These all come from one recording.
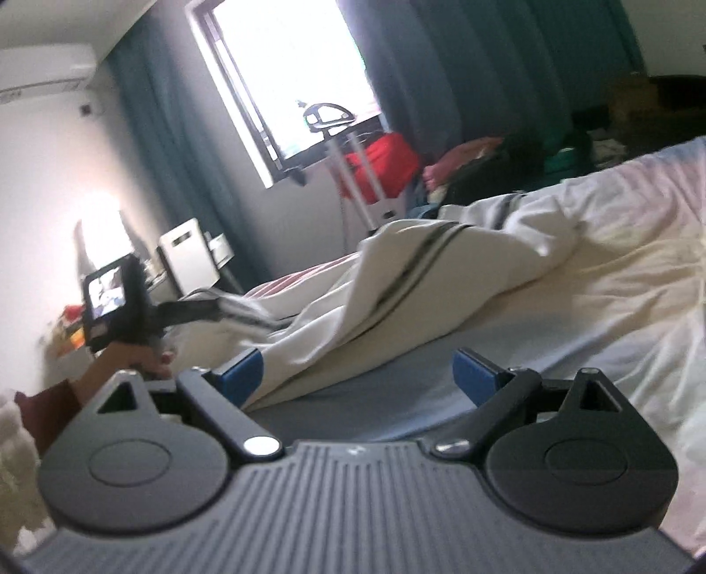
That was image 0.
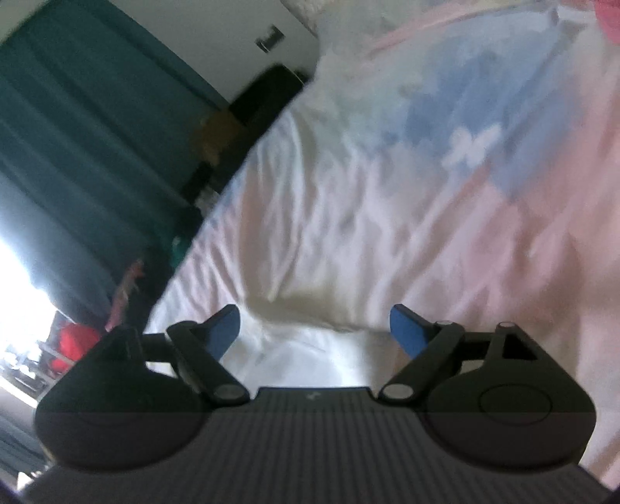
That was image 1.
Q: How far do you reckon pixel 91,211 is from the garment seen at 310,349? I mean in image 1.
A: Close to 5.0 feet.
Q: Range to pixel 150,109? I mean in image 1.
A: Close to 4.4 feet.
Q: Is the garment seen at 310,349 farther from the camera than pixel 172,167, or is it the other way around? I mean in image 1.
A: Looks like pixel 172,167.
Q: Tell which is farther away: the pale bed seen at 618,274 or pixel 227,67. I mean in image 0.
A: Pixel 227,67, it's more distant.
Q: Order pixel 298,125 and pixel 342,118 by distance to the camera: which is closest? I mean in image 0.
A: Should be pixel 342,118.
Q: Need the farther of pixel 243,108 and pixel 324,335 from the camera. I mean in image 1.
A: It's pixel 243,108.
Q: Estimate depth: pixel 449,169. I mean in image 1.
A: Estimated at 0.8 feet.
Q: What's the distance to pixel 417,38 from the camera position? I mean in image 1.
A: That's 1.4 feet.
